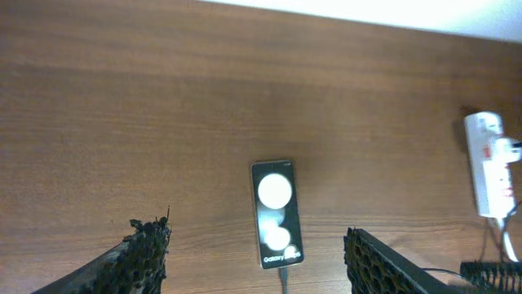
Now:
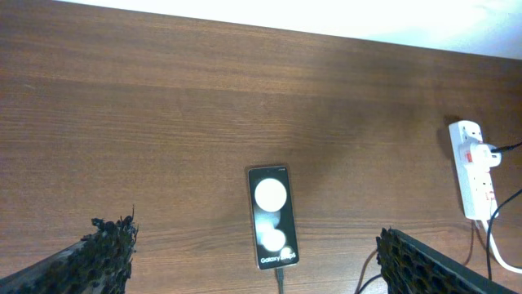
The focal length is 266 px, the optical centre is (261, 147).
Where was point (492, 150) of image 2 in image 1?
[513, 145]
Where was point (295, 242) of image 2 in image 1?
[300, 240]
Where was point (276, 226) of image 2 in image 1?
[280, 224]
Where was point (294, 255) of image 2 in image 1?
[298, 254]
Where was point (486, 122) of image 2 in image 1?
[506, 113]
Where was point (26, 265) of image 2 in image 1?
[18, 264]
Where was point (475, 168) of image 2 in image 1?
[493, 164]
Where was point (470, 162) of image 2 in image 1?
[487, 157]
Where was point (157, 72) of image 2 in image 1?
[153, 58]
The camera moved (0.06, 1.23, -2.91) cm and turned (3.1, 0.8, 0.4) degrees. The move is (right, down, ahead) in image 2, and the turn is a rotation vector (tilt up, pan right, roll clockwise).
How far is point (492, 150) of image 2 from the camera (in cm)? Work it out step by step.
In image 1: (513, 145)
Lens distortion: small
Without the rotation = (513, 145) rotated by (-3.1, -0.8, -0.4) degrees = (506, 158)
Shift in x = 506 − 492 = 14 px
Pixels from centre = 506 − 261 = 245 px
Depth = (focal length × move right − pixels from centre × move ahead) ÷ shift = (266 × 0.06 − 245 × (-2.91)) ÷ 14 = (15.96 − (-712.95)) ÷ 14 = 728.91 ÷ 14 = 52.1 cm
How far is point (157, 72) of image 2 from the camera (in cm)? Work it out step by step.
In image 1: (153, 58)
Lens distortion: small
Without the rotation = (153, 58) rotated by (-3.1, -0.8, -0.4) degrees = (150, 74)
Shift in x = 150 − 157 = -7 px, too small to triangulate
Depth ≈ 47.0 cm
